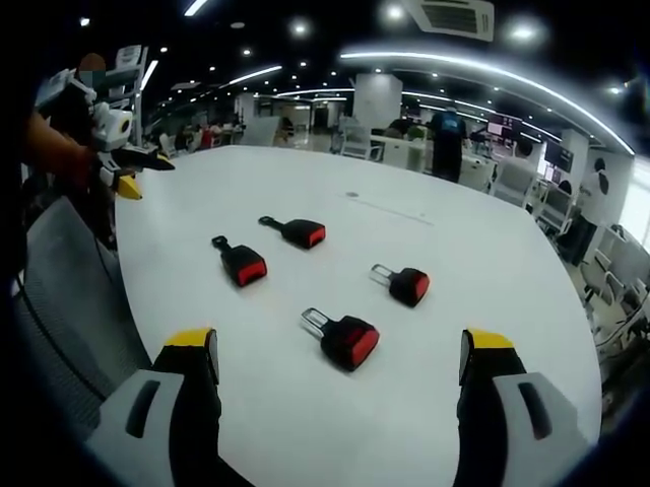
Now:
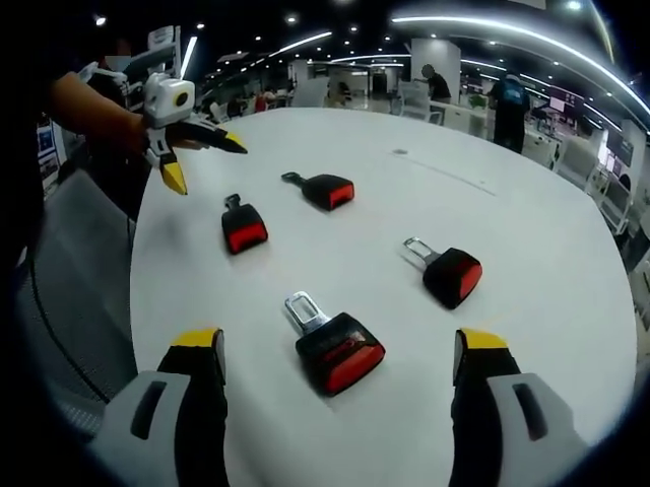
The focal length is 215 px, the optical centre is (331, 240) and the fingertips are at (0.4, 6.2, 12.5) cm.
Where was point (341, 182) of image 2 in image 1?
[315, 225]
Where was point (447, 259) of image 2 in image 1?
[404, 275]
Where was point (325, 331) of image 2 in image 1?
[338, 328]
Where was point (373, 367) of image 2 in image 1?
[373, 347]
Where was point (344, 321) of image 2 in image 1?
[349, 320]
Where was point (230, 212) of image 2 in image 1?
[227, 253]
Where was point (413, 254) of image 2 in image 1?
[380, 275]
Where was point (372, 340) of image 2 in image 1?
[370, 328]
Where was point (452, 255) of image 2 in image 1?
[407, 272]
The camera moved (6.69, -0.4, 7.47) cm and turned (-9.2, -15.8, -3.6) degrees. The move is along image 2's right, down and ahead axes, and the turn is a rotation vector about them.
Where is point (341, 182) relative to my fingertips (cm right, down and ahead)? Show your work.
Same point in image 1: (315, 225)
Lens distortion: small
With the camera's turn undone = (315, 225) rotated by (9.2, 15.8, 3.6) degrees = (378, 190)
Disparity in x = 378 - 341 = 37 px
Pixels from centre = 378 - 331 = 47 px
Depth = (focal length * move right - pixels from centre * move ahead) / disparity = (215 * 6.69 - 47 * 7.47) / 37 = (1438.35 - 351.09) / 37 = 1087.26 / 37 = 29.4 cm
Right of the camera: about 1.4 cm
Down from the camera: about -8.2 cm
Offset = (right, down, depth) - fingertips = (1.4, -8.2, 29.4) - (0.4, 6.2, 12.5) = (1.0, -14.4, 16.9) cm
If I closed now, would that point be between the fingertips? no
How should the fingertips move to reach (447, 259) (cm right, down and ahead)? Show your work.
Same point in image 1: (404, 275)
Lens distortion: too large to triangulate
Estimated depth: about 18.3 cm
Right of the camera: about 11.0 cm
Down from the camera: about 1.8 cm
Offset = (right, down, depth) - fingertips = (11.0, 1.8, 18.3) - (0.4, 6.2, 12.5) = (10.6, -4.4, 5.8) cm
If I closed now, would that point be between the fingertips? no
